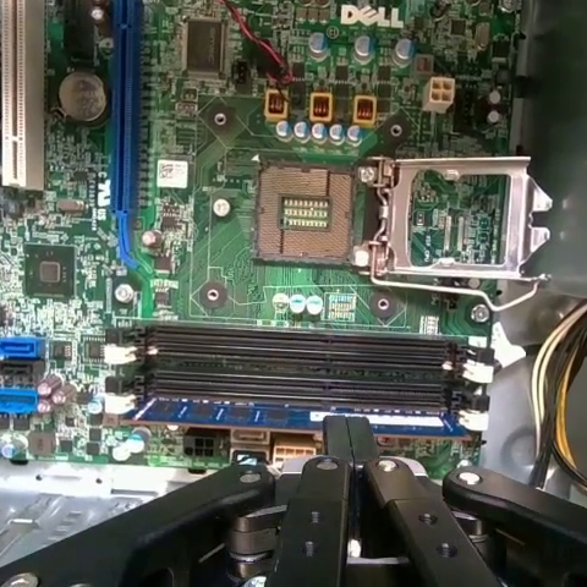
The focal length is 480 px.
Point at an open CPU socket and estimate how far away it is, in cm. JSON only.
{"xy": [306, 212], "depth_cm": 20.8}
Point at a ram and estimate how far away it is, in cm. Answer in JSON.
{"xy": [224, 418], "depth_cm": 18.8}
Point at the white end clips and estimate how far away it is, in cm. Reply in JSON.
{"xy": [479, 418], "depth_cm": 20.2}
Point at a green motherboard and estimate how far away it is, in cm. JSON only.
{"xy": [224, 264], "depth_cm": 21.1}
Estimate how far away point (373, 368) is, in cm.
21.2
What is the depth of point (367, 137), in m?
0.205
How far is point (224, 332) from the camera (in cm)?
20.9
